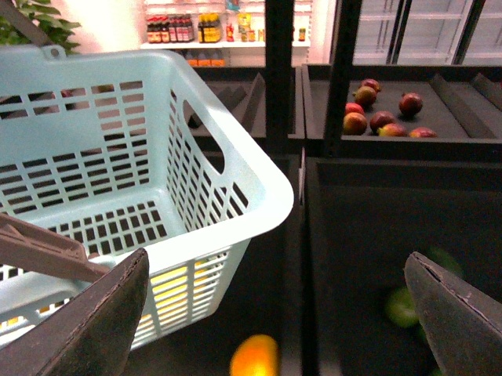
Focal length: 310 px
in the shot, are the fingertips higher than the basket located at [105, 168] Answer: no
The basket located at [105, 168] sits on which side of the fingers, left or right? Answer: left
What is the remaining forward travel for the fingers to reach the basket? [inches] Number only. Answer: 11.4
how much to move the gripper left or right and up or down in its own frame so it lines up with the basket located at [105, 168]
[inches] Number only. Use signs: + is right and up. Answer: (-7.8, -4.2)
